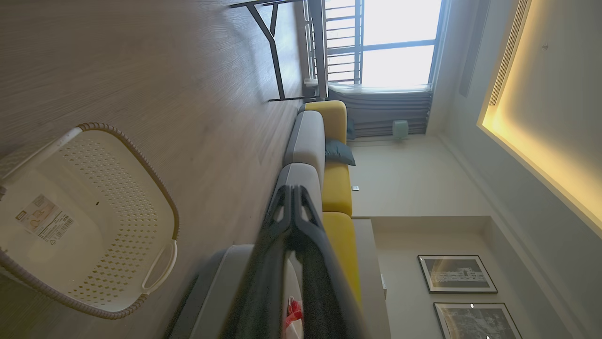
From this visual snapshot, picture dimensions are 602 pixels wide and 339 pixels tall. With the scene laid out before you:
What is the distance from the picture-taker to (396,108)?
3.806 m

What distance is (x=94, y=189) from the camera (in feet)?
1.511

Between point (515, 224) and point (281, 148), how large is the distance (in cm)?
261.7

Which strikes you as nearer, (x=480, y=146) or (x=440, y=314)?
(x=440, y=314)

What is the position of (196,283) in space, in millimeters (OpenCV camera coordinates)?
(-323, 385, 719)

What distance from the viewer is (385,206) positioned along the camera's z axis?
108.32 inches

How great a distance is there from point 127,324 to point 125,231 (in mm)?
236

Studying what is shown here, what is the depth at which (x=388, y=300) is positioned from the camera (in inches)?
89.89

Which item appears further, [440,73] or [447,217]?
[440,73]

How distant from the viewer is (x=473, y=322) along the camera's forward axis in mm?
2020

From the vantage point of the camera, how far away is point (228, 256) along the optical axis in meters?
0.777

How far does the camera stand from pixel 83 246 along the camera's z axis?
1.433ft

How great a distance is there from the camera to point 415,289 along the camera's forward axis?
2354 mm

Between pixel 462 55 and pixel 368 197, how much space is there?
2.393 meters

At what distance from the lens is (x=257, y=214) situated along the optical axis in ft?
4.656

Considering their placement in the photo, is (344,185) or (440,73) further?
(440,73)

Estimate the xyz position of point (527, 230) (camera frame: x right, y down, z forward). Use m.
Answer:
(2.304, 0.689, 2.207)

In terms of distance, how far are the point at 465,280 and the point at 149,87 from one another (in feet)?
10.300

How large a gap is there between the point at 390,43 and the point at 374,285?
3282 millimetres

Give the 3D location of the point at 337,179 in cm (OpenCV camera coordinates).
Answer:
(44.1, 19.6, 265.0)

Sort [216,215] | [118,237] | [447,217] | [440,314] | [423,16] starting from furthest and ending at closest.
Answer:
[423,16]
[447,217]
[440,314]
[216,215]
[118,237]

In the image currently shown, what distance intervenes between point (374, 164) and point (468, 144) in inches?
52.39

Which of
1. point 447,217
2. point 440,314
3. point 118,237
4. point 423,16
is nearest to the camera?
point 118,237
